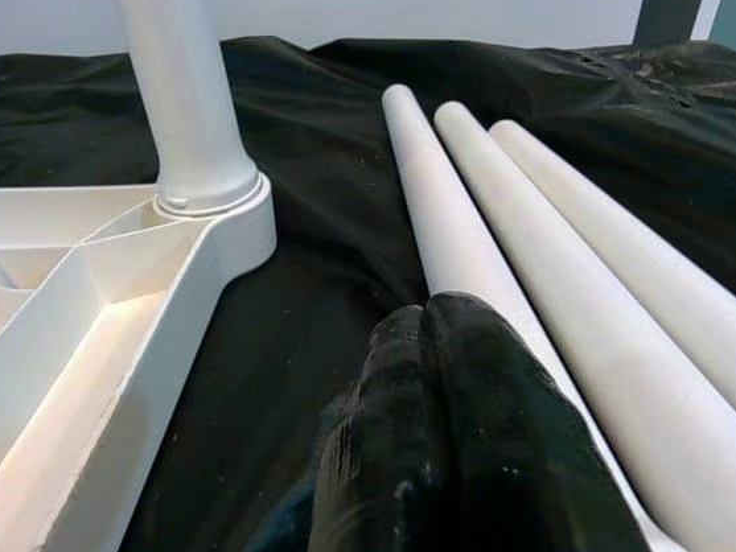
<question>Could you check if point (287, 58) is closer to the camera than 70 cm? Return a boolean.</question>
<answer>True</answer>
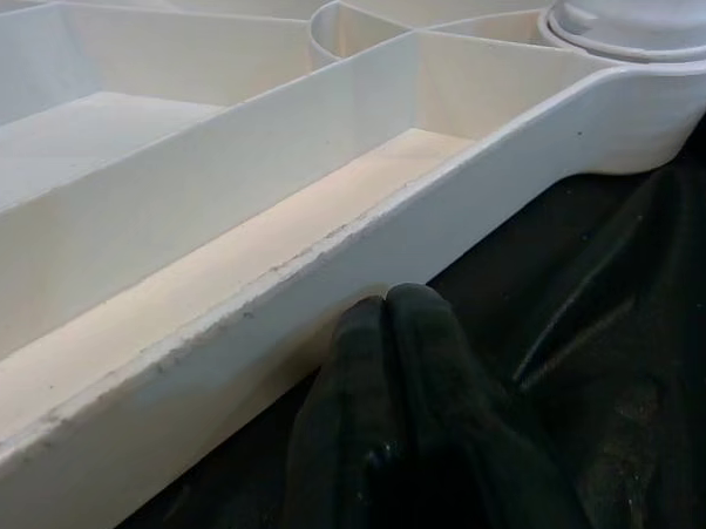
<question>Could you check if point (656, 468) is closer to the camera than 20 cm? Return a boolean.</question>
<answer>True</answer>
